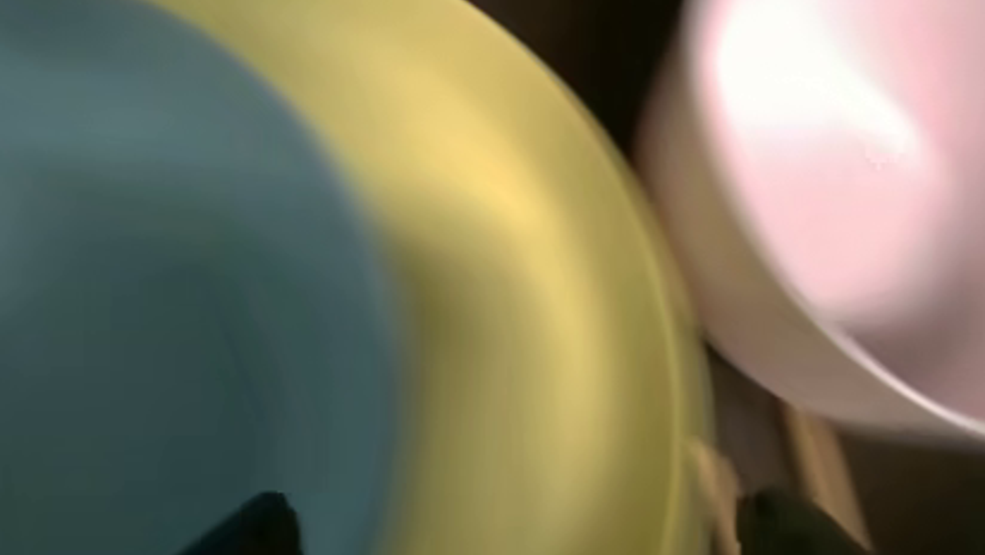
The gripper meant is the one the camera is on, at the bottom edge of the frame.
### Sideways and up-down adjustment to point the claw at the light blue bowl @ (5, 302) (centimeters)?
Left by 8.7 centimetres, up by 0.6 centimetres

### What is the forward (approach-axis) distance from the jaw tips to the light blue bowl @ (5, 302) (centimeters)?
4.5 centimetres

